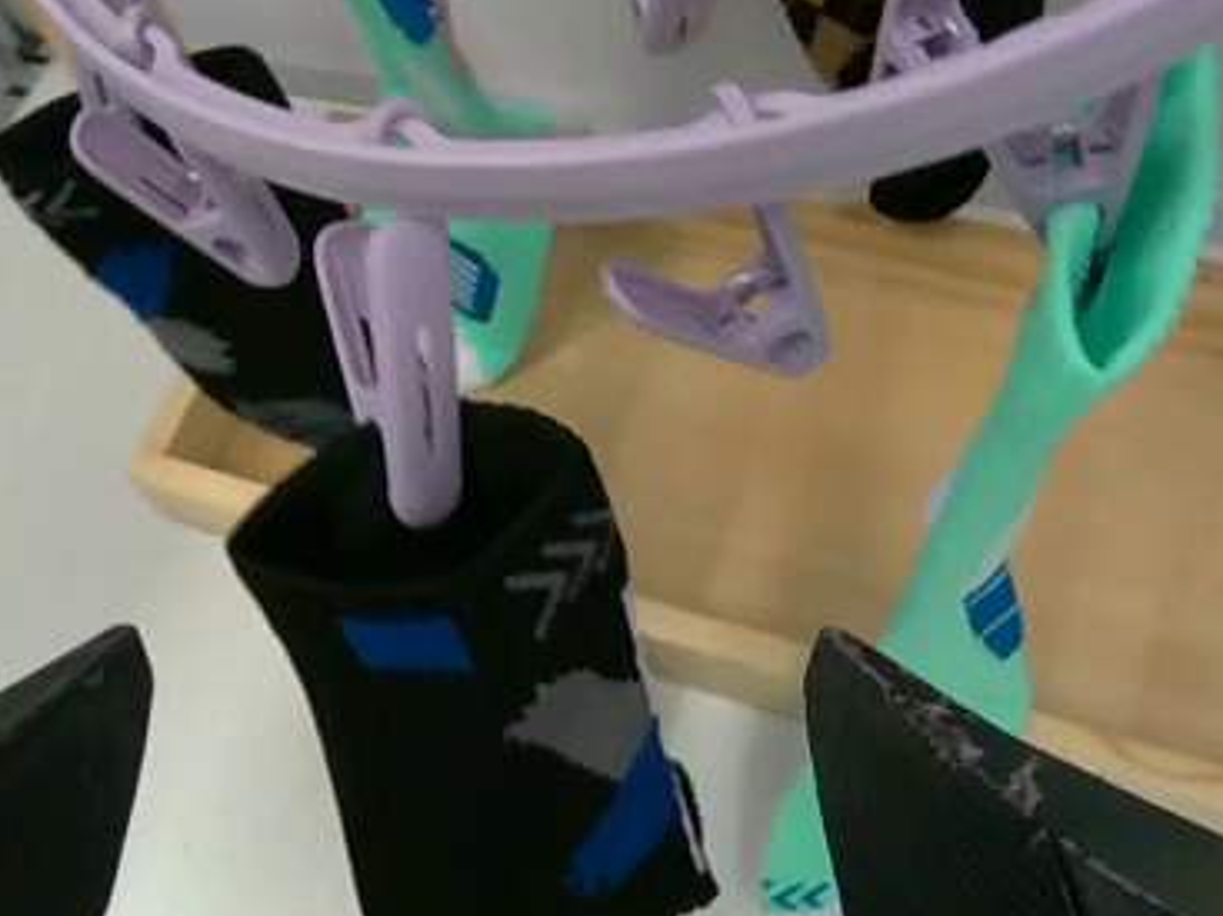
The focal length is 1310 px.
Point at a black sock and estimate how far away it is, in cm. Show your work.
Location: (508, 787)
Edges: (323, 743), (631, 634)
Span in pixels = √((631 − 323)² + (743 − 634)²) = 327 px
Physical span ≈ 6.6 cm
Depth = focal length × physical span ÷ span in pixels = 1310 × 6.6 ÷ 327 = 26.4 cm
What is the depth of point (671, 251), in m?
0.68
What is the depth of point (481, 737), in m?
0.26
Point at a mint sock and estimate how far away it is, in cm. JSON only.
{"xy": [1108, 311], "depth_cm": 25.9}
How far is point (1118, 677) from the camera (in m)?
0.53
